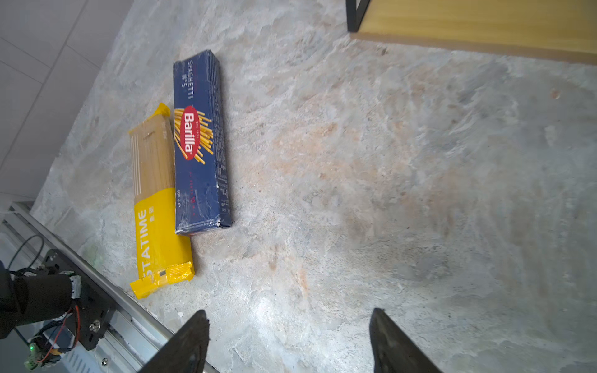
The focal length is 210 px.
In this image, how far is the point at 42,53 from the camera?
0.458m

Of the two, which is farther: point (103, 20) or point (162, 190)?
point (103, 20)

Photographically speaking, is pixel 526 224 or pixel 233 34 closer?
pixel 526 224

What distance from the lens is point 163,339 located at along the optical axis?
0.296 metres

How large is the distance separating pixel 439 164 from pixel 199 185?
30.1 cm

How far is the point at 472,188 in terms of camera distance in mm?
221

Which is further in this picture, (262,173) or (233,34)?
(233,34)

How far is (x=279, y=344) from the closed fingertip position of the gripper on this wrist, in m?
0.194

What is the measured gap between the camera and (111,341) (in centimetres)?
31.7

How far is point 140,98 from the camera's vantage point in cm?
43.2

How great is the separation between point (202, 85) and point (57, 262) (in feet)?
1.333

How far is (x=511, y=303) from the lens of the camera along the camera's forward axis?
194mm

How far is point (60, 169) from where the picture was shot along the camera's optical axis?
46.4 centimetres

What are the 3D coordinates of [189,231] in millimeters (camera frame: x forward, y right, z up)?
(289, -138, -43)

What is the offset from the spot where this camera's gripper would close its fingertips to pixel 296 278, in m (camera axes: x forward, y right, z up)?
(0.167, 0.009, -0.044)

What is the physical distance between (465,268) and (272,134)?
27.4 cm

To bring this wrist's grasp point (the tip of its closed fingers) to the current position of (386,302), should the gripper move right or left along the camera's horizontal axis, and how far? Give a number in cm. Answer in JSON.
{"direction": "right", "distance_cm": 10.6}

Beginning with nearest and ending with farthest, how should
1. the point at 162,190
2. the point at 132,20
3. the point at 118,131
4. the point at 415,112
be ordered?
the point at 415,112 → the point at 162,190 → the point at 118,131 → the point at 132,20

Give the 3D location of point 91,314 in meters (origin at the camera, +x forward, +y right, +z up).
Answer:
(0.328, -0.311, -0.171)

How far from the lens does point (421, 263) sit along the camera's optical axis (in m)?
0.223

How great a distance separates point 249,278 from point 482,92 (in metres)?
0.349

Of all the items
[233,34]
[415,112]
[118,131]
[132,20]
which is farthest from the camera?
[132,20]

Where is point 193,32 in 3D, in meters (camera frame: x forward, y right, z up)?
(0.428, -0.196, 0.317)

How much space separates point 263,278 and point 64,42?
0.681 meters

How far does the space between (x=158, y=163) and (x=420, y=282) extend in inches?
15.33

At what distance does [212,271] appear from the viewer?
0.299 metres

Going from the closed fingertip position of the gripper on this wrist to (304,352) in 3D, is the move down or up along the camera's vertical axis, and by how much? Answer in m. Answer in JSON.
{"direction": "down", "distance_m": 0.116}
